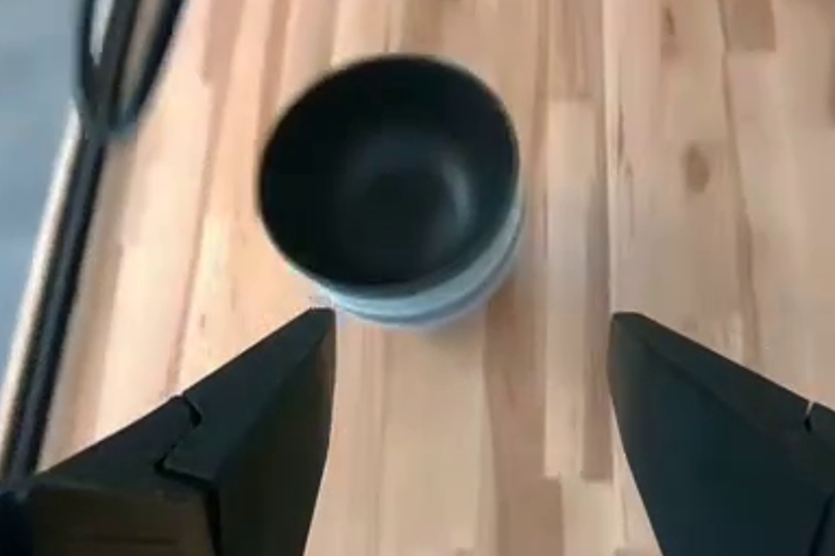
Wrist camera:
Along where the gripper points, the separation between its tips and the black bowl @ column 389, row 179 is 12.9 inches.
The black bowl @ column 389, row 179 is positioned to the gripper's left.
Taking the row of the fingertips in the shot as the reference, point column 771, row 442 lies below it.
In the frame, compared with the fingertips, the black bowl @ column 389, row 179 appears higher.
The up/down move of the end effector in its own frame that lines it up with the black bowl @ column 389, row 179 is 2.7 inches down.
